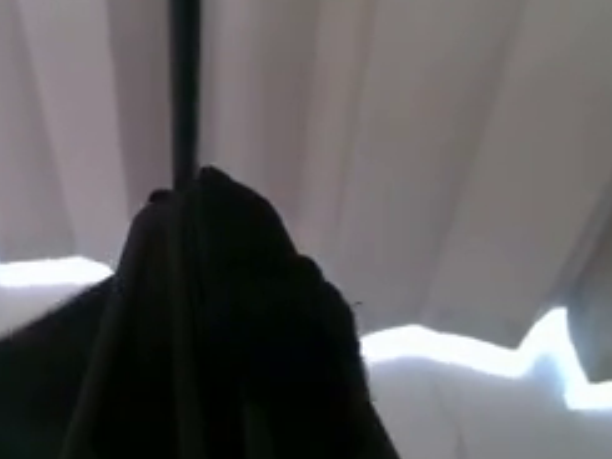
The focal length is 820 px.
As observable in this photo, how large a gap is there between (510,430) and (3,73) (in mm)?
932

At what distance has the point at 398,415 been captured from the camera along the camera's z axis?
1343mm

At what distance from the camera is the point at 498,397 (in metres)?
1.381

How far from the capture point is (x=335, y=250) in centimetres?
128.6

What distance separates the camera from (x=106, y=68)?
1.026m

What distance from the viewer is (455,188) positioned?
3.867 ft

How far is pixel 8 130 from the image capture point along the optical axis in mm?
1148

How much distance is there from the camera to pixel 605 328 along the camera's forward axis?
1.333 metres

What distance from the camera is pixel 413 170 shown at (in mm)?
1159

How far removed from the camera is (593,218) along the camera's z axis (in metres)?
1.177

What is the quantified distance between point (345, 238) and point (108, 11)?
503 millimetres

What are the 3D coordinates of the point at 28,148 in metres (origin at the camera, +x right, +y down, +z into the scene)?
(-0.415, -0.124, 1.177)

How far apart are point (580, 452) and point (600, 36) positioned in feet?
2.203

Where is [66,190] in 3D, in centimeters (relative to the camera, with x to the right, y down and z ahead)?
(-37.6, -6.2, 124.4)

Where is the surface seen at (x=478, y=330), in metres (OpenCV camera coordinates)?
(0.262, 0.160, 1.390)

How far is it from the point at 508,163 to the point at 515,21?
21.7 centimetres

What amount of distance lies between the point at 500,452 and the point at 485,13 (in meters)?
0.693
